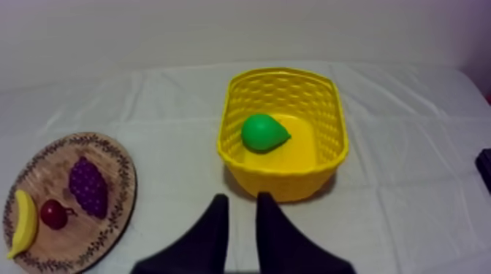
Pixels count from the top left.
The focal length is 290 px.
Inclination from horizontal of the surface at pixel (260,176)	83 deg
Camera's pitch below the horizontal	50 deg
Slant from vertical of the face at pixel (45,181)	89 deg
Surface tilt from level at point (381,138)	0 deg
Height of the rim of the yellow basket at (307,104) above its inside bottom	10.3 cm
